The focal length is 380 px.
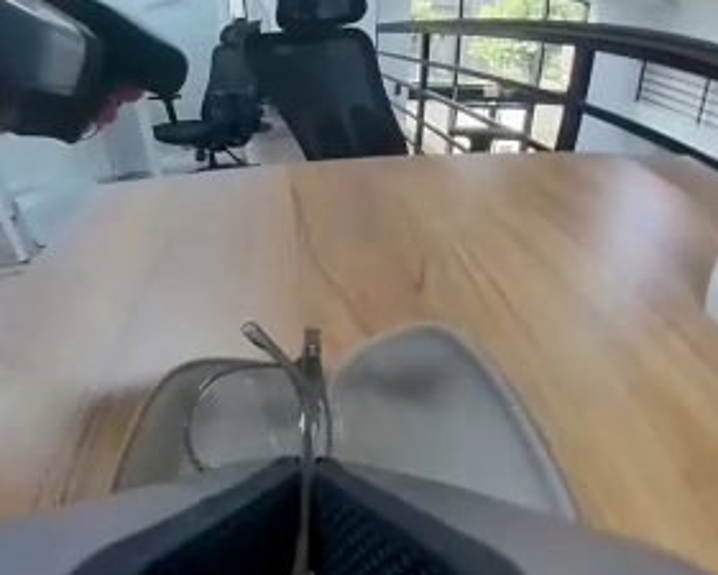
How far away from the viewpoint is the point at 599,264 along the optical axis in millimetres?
313

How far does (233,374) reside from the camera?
18.1 cm

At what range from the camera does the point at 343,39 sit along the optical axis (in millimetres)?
1103

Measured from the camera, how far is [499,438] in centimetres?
14.1

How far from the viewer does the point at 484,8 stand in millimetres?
4356

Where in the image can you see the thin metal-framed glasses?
(307, 394)

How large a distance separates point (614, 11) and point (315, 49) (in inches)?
243.94

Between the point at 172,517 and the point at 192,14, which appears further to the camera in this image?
the point at 192,14

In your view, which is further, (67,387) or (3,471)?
(67,387)

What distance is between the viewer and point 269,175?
456 mm

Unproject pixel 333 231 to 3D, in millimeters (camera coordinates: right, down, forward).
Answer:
(-23, -51, 346)

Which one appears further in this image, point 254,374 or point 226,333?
point 226,333

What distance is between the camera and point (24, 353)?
0.676 feet

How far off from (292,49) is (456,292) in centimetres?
102.7

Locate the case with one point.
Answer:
[159, 438]

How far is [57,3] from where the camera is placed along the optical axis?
0.458 feet

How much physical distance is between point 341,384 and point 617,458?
147mm

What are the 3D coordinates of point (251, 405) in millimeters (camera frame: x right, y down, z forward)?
(-50, 57, 176)

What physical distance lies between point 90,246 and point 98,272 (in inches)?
2.20
